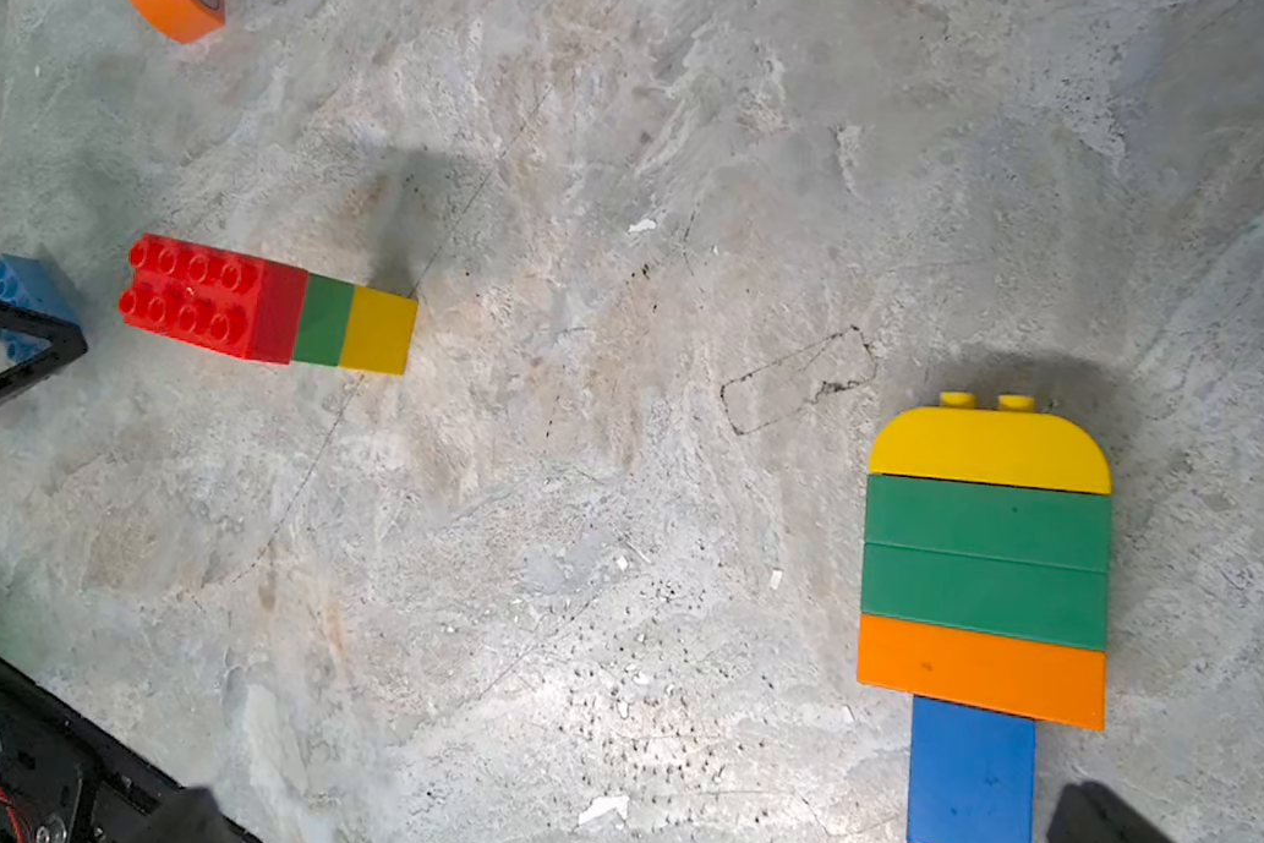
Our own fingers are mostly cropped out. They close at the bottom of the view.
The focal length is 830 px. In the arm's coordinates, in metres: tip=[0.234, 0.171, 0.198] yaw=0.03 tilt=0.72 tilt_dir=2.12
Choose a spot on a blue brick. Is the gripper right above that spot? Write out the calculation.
Blue brick: at (973, 750)
Going straight down, the gripper lands at: (853, 633)
Offset right in the image ~ 0.032 m
Offset up in the image ~ -0.028 m
Image right, in the arm's axes = (cos(yaw), sin(yaw)) = (cos(0.03), sin(0.03)) = (1.000, 0.030)
Image up, in the arm's axes = (-sin(yaw), cos(yaw)) = (-0.030, 1.000)
Move = offset right * image right + offset up * image up = 0.032 * (1.000, 0.030) + (-0.028) * (-0.030, 1.000) = (0.033, -0.027) m
New position = tip + move = (0.234, 0.171) + (0.033, -0.027) = (0.267, 0.144) m
Distance to move = sqrt(0.033**2 + (-0.027)**2) = 0.043 m
Lined up (within 0.02 m)? 0.043 >= 0.02, so no
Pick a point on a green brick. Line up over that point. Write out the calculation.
Green brick: at (1030, 602)
Going straight down, the gripper lands at: (853, 633)
Offset right in the image ~ 0.048 m
Offset up in the image ~ 0.011 m
Image right, in the arm's axes = (cos(yaw), sin(yaw)) = (cos(0.03), sin(0.03)) = (1.000, 0.030)
Image up, in the arm's axes = (-sin(yaw), cos(yaw)) = (-0.030, 1.000)
Move = offset right * image right + offset up * image up = 0.048 * (1.000, 0.030) + 0.011 * (-0.030, 1.000) = (0.048, 0.012) m
New position = tip + move = (0.234, 0.171) + (0.048, 0.012) = (0.282, 0.183) m
Distance to move = sqrt(0.048**2 + 0.012**2) = 0.049 m
Lined up already (within 0.02 m)? 0.049 >= 0.02, so no
